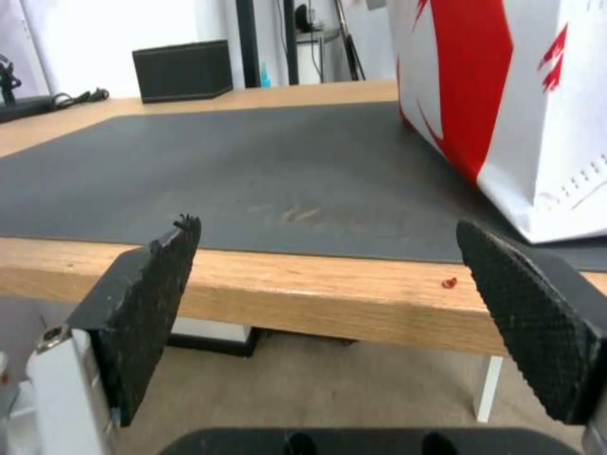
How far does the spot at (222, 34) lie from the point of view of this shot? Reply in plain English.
The z-distance from the camera to the spot at (222, 34) is 95.6 cm.
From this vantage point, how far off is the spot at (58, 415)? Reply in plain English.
The spot at (58, 415) lies at roughly 6.0 cm from the camera.
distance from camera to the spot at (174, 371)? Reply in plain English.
In camera coordinates, the spot at (174, 371) has a depth of 121.0 cm.
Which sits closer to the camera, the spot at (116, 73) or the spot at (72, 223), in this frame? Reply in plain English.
Depth-wise, of the spot at (116, 73) and the spot at (72, 223), the nearer is the spot at (72, 223).
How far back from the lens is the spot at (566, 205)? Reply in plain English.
The image puts the spot at (566, 205) at a depth of 18.4 cm.
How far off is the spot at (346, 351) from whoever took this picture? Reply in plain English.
The range from the camera to the spot at (346, 351) is 119.6 cm.
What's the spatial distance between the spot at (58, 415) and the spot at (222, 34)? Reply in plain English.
The actual distance between the spot at (58, 415) and the spot at (222, 34) is close to 103.2 cm.
